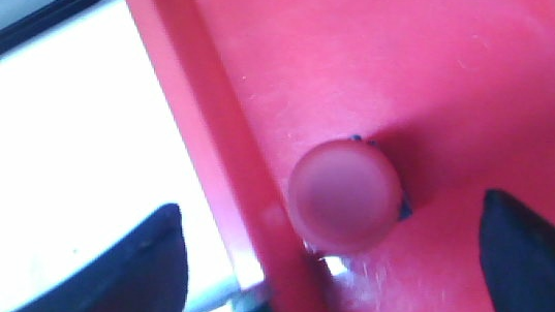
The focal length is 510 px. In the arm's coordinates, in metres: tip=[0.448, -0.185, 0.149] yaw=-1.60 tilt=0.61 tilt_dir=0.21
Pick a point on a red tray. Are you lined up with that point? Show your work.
Red tray: at (458, 13)
Spot straight below the gripper: (364, 231)
Error right in the picture ≈ 0.040 m
Error up in the picture ≈ 0.098 m
Picture right, in the arm's axes = (cos(yaw), sin(yaw)) = (cos(-1.60), sin(-1.60)) = (-0.029, -1.000)
Picture up, in the arm's axes = (-sin(yaw), cos(yaw)) = (1.000, -0.029)
Move = error right × picture right + error up × picture up = 0.040 × (-0.029, -1.000) + 0.098 × (1.000, -0.029) = (0.097, -0.043) m
New position = tip + move = (0.448, -0.185) + (0.097, -0.043) = (0.545, -0.228) m
Distance to move = √(0.097² + (-0.043)²) = 0.106 m
Lined up (within 0.02 m)? 0.106 ≥ 0.02, so no
